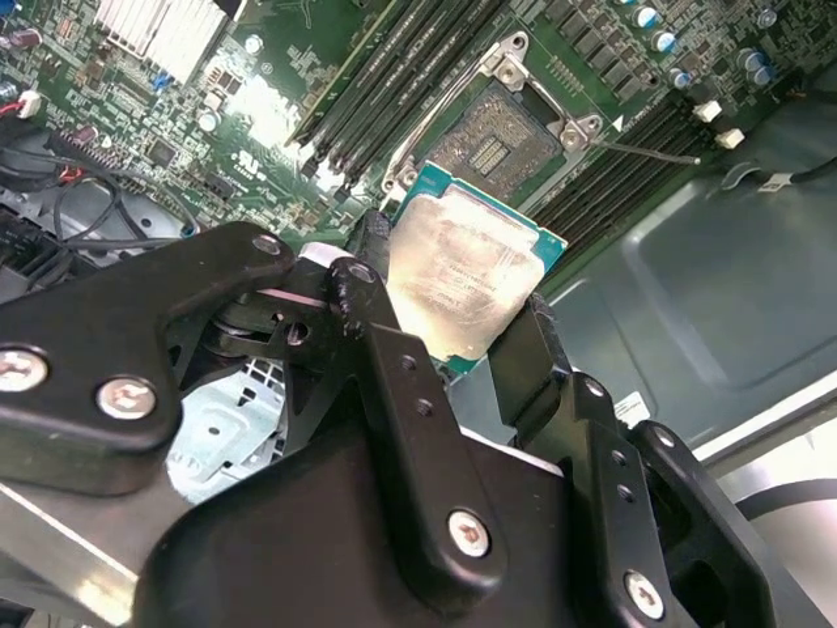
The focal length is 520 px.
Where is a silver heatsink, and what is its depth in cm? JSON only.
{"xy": [170, 33], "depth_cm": 23.3}
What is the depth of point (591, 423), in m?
0.100
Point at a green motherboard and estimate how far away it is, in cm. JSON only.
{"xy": [280, 118], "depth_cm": 26.2}
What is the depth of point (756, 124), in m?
0.261
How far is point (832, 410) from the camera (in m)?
0.167
